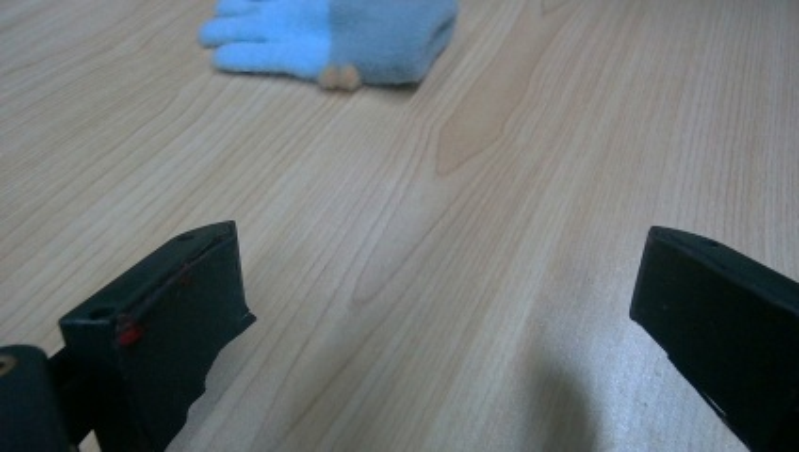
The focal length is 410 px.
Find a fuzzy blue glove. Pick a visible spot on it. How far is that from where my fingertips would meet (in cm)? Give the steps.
Where the fingertips would meet: pixel (434, 253), depth ≈ 11.4 cm
Fuzzy blue glove: pixel (345, 42), depth ≈ 18.4 cm
Ahead = object depth − fingertip depth = 18.4 − 11.4 = 7.0 cm
Right of the fingertips ≈ -3.4 cm
Down from the fingertips ≈ -9.1 cm
Straight-line distance = √(ahead² + right² + down²) = √(7.0² + (-3.4)² + (-9.1)²) = 12.0 cm
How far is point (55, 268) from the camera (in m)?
0.137
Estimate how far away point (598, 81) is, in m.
0.182
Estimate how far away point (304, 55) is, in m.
0.187
